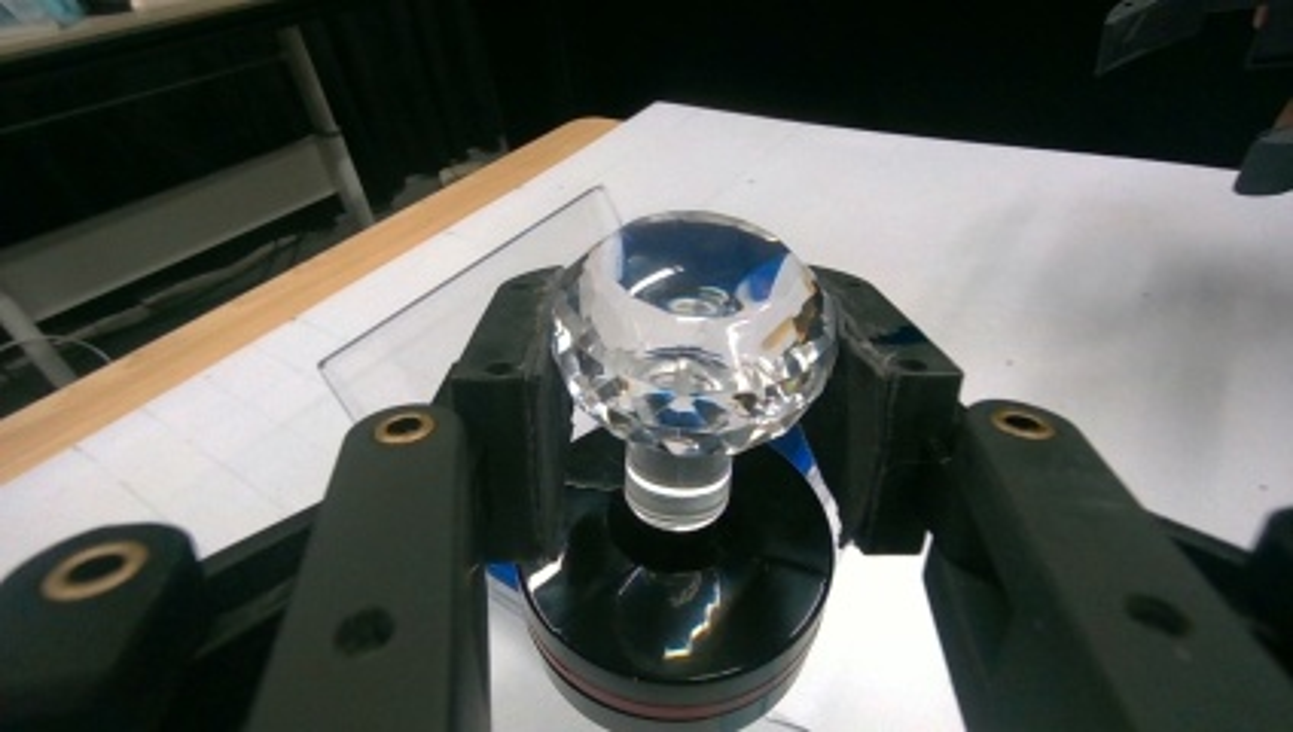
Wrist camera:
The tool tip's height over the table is 5.5in.
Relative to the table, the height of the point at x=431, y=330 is 3.2in.
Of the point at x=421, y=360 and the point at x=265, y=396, the point at x=265, y=396 is lower.
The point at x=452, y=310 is 3.2in above the table.
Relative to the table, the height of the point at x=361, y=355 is 3.4in.
